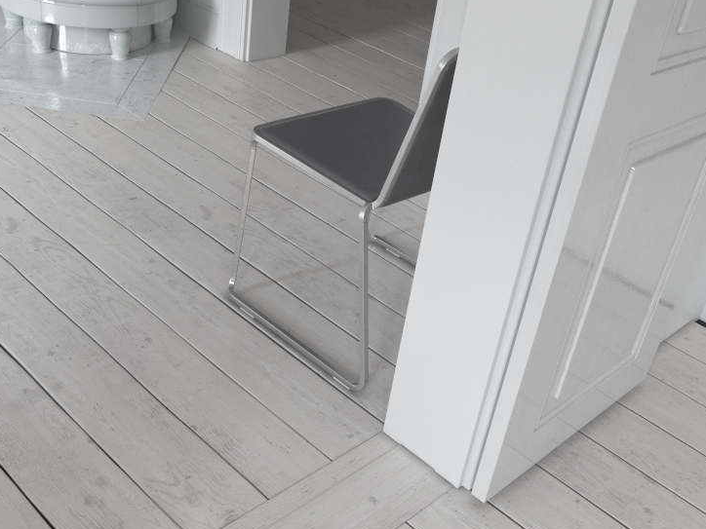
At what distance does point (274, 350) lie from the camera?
207 cm

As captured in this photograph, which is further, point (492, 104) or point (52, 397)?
point (52, 397)

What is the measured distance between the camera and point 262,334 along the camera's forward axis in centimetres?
212

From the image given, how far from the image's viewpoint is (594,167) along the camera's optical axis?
134 cm

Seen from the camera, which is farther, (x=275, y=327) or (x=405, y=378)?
(x=275, y=327)

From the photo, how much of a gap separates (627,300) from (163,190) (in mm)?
1514

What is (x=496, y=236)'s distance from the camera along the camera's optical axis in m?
1.49

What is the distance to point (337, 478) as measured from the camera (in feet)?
5.69

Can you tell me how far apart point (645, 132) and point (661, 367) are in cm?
99

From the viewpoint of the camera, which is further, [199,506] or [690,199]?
[690,199]

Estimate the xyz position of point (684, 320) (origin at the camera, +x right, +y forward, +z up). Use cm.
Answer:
(92, 239, -15)

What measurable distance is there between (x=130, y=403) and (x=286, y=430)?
0.34 metres

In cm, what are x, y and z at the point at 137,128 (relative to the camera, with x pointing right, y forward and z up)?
(-75, 306, 48)

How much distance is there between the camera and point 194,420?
1829mm

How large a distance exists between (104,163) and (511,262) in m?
1.73

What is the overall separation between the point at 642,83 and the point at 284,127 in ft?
3.12

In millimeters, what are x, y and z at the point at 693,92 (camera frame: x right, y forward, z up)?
(586, 1488, 297)

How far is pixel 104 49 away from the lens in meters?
3.61

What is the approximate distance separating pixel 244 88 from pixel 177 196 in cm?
100

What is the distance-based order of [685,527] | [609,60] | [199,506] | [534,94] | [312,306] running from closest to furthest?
[609,60] → [534,94] → [199,506] → [685,527] → [312,306]

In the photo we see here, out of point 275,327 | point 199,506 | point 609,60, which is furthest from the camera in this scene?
point 275,327

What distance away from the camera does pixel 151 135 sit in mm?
3022

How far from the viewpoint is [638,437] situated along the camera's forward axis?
197 cm
